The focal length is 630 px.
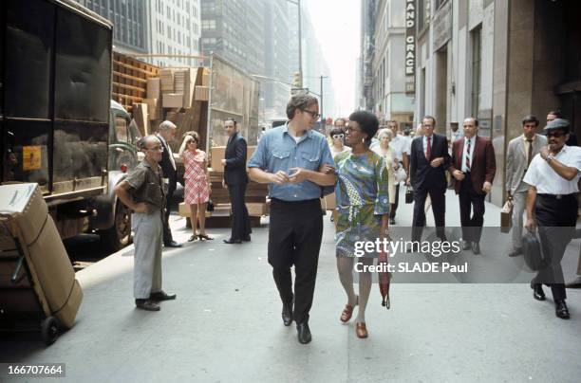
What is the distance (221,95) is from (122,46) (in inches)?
2526

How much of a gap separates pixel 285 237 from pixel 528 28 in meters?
9.71

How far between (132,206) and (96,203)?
3063mm

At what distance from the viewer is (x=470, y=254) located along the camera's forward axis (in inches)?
345

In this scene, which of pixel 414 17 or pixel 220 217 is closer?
pixel 220 217

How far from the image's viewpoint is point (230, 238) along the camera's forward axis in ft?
33.6

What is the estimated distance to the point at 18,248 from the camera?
470 centimetres

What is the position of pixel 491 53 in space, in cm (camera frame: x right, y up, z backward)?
(460, 317, -1449)

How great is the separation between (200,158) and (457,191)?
415 centimetres

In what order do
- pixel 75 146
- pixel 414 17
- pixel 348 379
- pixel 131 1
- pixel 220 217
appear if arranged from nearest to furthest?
pixel 348 379 < pixel 75 146 < pixel 220 217 < pixel 414 17 < pixel 131 1

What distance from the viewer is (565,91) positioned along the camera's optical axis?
12109 millimetres

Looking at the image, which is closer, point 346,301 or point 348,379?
point 348,379

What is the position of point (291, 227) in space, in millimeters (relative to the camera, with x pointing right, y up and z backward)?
(11, -283, -5020)

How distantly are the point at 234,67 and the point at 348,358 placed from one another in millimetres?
12444

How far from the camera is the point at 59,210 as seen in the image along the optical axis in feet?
26.0

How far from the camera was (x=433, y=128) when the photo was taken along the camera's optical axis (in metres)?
8.82

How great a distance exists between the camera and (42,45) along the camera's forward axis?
6883 millimetres

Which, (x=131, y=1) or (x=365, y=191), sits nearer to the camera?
(x=365, y=191)

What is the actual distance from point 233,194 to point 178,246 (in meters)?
1.17

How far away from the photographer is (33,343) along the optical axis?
5.19 m

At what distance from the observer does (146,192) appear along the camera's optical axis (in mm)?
6035

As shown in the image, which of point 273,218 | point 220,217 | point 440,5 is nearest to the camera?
point 273,218

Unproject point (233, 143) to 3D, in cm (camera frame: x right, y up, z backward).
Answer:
(-90, 75, -995)
